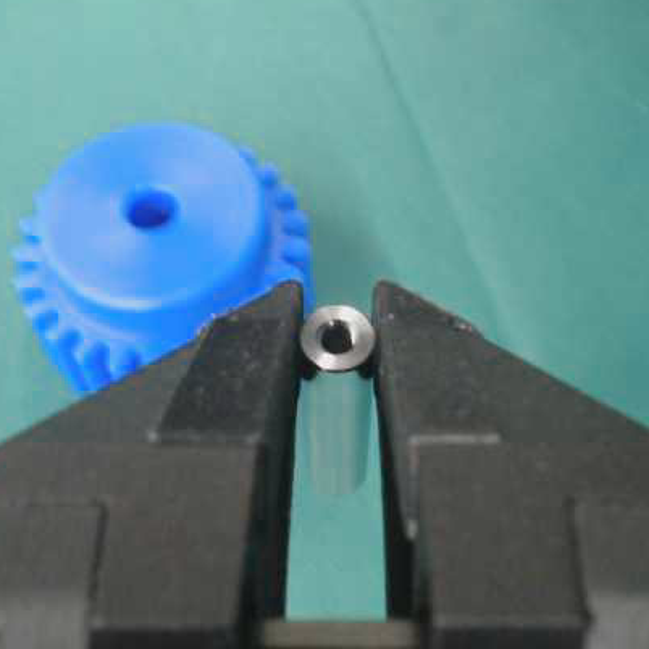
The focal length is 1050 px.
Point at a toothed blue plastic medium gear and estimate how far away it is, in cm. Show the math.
Position in the image: (160, 228)
Edges: (20, 294), (291, 189)
Size in pixels = √((291 - 20)² + (294 - 189)²) = 291 px
Actual size ≈ 7.7 cm
Distance = focal length × actual size / size in pixels = 1050 × 7.7 / 291 = 27.8 cm
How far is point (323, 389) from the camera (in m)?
0.14
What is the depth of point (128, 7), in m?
0.37
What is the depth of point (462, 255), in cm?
31.1
